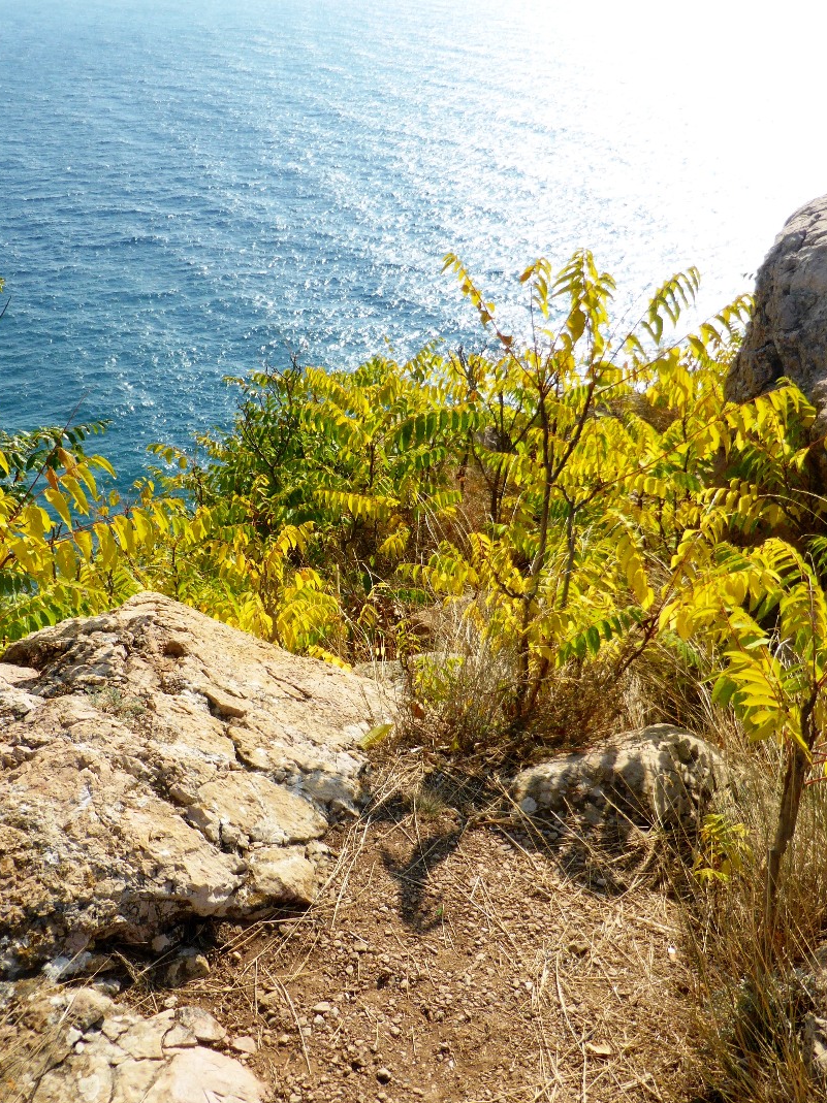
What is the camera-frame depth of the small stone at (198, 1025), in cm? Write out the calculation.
Opposite edges: (179, 1007), (221, 1043)
Actual span parallel to the image plane ≈ 17.4 cm
Apparent span = √((221 − 179)² + (1043 − 1007)²) = 55 px
Focal length ≈ 910 px
Depth = focal length × actual span / apparent span = 910 × 17.4 / 55 = 287.9 cm
